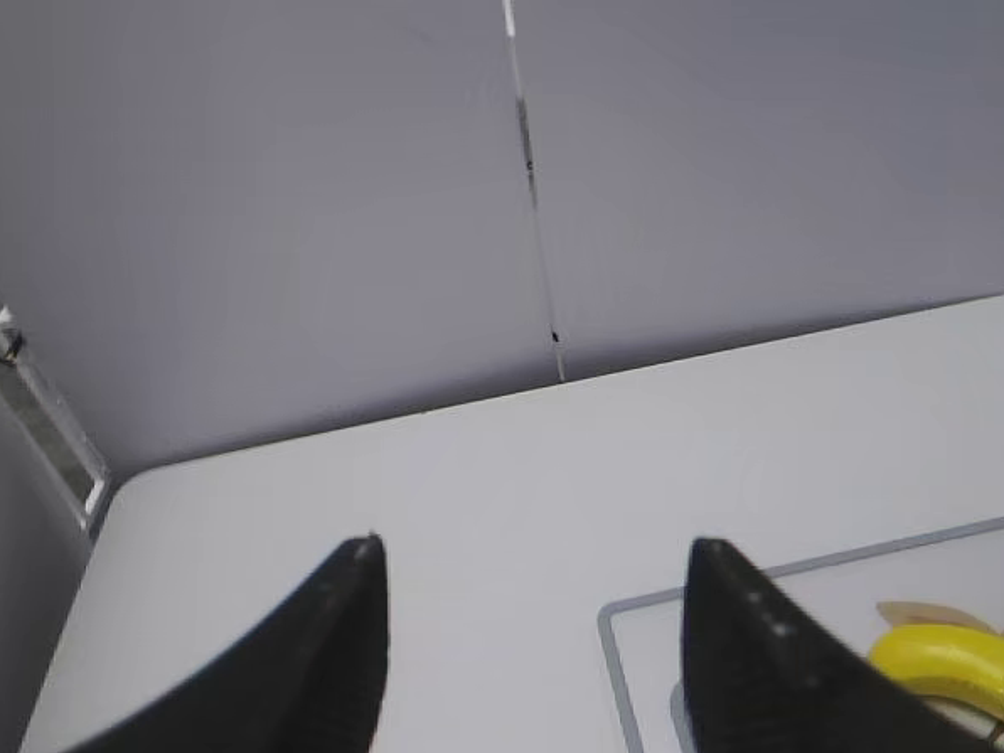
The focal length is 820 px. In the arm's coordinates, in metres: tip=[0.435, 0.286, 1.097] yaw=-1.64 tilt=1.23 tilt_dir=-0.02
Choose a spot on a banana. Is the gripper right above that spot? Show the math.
Banana: at (971, 666)
Where the gripper would land: below the image
Error right in the image ≈ 0.179 m
Error up in the image ≈ 0.156 m
Image right, in the arm's axes = (cos(yaw), sin(yaw)) = (cos(-1.64), sin(-1.64)) = (-0.069, -0.998)
Image up, in the arm's axes = (-sin(yaw), cos(yaw)) = (0.998, -0.069)
Move = error right × image right + error up × image up = 0.179 × (-0.069, -0.998) + 0.156 × (0.998, -0.069) = (0.143, -0.189) m
Target = tip + move = (0.435, 0.286) + (0.143, -0.189) = (0.578, 0.097) m
Length of the move = √(0.143² + (-0.189)²) = 0.237 m
Lined up (within 0.02 m)? 0.237 ≥ 0.02, so no
